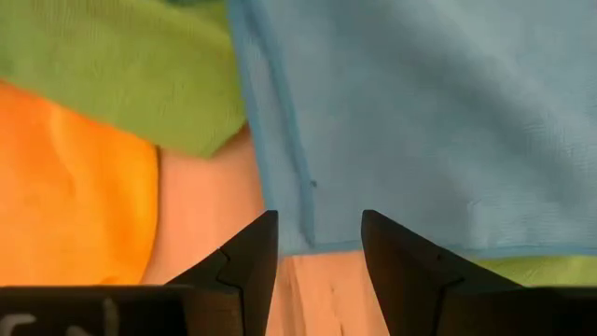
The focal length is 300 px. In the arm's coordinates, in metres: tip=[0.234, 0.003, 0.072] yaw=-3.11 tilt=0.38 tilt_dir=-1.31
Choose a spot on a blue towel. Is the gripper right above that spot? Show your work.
Blue towel: at (422, 98)
Going straight down, the gripper lands at: (324, 202)
Offset right in the image ~ 0.050 m
Offset up in the image ~ 0.056 m
Image right, in the arm's axes = (cos(yaw), sin(yaw)) = (cos(-3.11), sin(-3.11)) = (-1.000, -0.032)
Image up, in the arm's axes = (-sin(yaw), cos(yaw)) = (0.032, -1.000)
Move = offset right * image right + offset up * image up = 0.050 * (-1.000, -0.032) + 0.056 * (0.032, -1.000) = (-0.048, -0.058) m
Goal = tip + move = (0.234, 0.003) + (-0.048, -0.058) = (0.186, -0.055) m
Length of the move = sqrt((-0.048)**2 + (-0.058)**2) = 0.075 m
Lined up (within 0.02 m)? 0.075 >= 0.02, so no
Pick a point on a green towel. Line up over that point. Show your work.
Green towel: at (127, 60)
Going straight down, the gripper lands at: (324, 202)
Offset right in the image ~ -0.110 m
Offset up in the image ~ 0.079 m
Image right, in the arm's axes = (cos(yaw), sin(yaw)) = (cos(-3.11), sin(-3.11)) = (-1.000, -0.032)
Image up, in the arm's axes = (-sin(yaw), cos(yaw)) = (0.032, -1.000)
Move = offset right * image right + offset up * image up = -0.110 * (-1.000, -0.032) + 0.079 * (0.032, -1.000) = (0.113, -0.075) m
Goal = tip + move = (0.234, 0.003) + (0.113, -0.075) = (0.347, -0.072) m
Length of the move = sqrt(0.113**2 + (-0.075)**2) = 0.136 m
Lined up before moving (within 0.02 m)? 0.136 >= 0.02, so no
